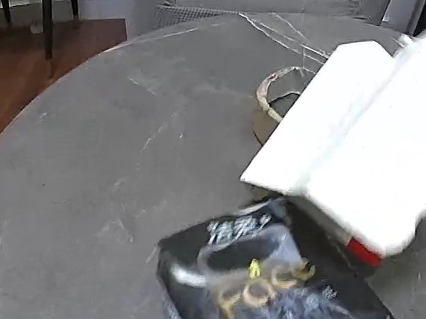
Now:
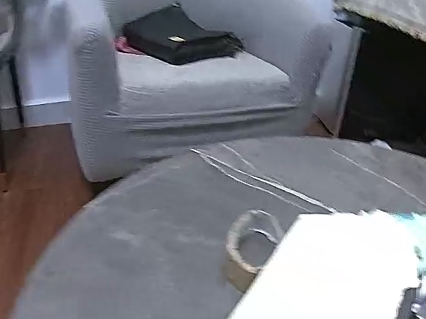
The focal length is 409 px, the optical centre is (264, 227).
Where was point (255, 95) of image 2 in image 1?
[321, 5]
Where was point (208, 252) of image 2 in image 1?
[235, 103]
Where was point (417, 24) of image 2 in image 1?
out of view
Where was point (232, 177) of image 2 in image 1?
[279, 42]
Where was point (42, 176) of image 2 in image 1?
hidden
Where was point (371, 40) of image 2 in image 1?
out of view
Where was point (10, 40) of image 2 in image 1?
out of view
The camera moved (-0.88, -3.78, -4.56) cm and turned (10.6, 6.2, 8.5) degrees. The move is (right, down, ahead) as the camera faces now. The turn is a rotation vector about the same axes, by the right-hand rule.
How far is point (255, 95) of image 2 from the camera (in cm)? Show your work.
Same point in image 1: (321, 5)
Lens distortion: too large to triangulate
Depth ≈ 106.1 cm
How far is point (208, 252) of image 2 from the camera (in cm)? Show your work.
Same point in image 1: (235, 103)
Lens distortion: small
Without the rotation = (235, 103) rotated by (-10.6, -6.2, -8.5) degrees = (180, 189)
Shift in y = 189 − 252 = -63 px
Pixels from centre = 189 − 227 = -38 px
Depth = (focal length × move down − pixels from centre × move ahead) / shift = (409 × (-3.78) − (-38) × (-4.56)) / (-63) = (-1546.02 − 173.28) / (-63) = -1719.3 / (-63) = 27.3 cm
